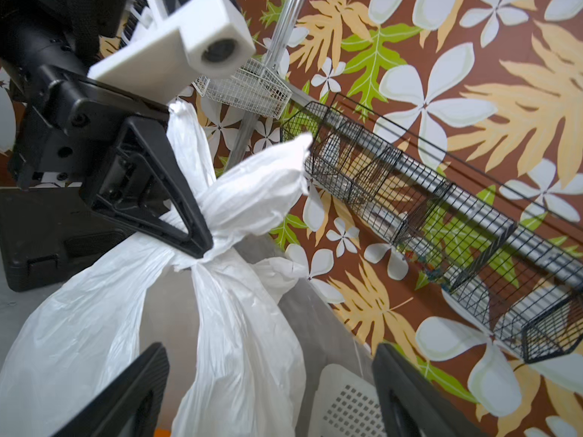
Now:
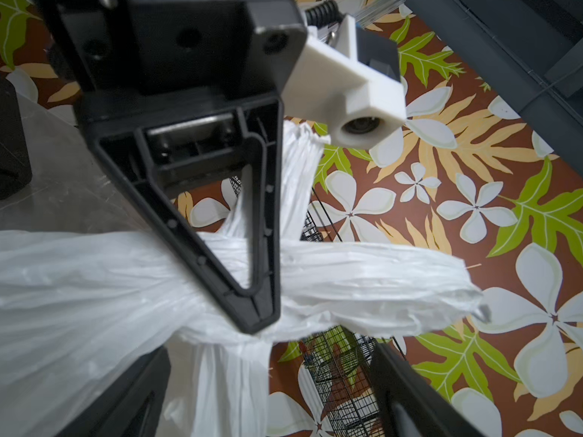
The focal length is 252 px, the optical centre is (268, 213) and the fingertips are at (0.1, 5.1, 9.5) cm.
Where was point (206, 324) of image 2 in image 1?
[179, 260]
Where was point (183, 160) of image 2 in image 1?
[125, 189]
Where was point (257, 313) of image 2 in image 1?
[198, 247]
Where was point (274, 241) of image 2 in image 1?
[185, 203]
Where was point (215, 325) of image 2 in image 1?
[183, 259]
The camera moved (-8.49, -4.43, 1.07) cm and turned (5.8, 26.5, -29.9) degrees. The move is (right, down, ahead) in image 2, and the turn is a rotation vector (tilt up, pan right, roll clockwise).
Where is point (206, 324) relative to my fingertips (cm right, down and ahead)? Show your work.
In image 1: (179, 260)
Lens distortion: small
With the camera's turn undone = (179, 260) rotated by (-5.8, -26.5, 29.9) degrees = (-17, 199)
Disparity in x = -17 - 206 = -223 px
Pixels from centre = -17 - 268 = -285 px
Depth = (focal length * move right - pixels from centre * move ahead) / disparity = (252 * (-8.49) - (-285) * 1.07) / (-223) = (-2139.48 - (-304.95)) / (-223) = -1834.53 / (-223) = 8.2 cm
Right of the camera: about -2.0 cm
Down from the camera: about 3.4 cm
Offset = (right, down, depth) - fingertips = (-2.0, 3.4, 8.2) - (0.1, 5.1, 9.5) = (-2.1, -1.7, -1.3) cm
Between the fingers? no
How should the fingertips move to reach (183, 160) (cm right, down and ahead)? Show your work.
In image 1: (125, 189)
Lens distortion: small
With the camera's turn undone = (125, 189) rotated by (-5.8, -26.5, 29.9) degrees = (-42, 70)
Disparity in x = -42 - 183 = -225 px
Pixels from centre = -42 - 268 = -310 px
Depth = (focal length * move right - pixels from centre * move ahead) / disparity = (252 * (-8.49) - (-310) * 1.07) / (-225) = (-2139.48 - (-331.7)) / (-225) = -1807.78 / (-225) = 8.0 cm
Right of the camera = (x - centre x) * depth / focal length = (183 - 268) * 8.0 / 252 = -2.7 cm
Down from the camera = (y - centre y) * depth / focal length = (160 - 213) * 8.0 / 252 = -1.7 cm
Offset = (right, down, depth) - fingertips = (-2.7, -1.7, 8.0) - (0.1, 5.1, 9.5) = (-2.8, -6.8, -1.5) cm
Between the fingers? no
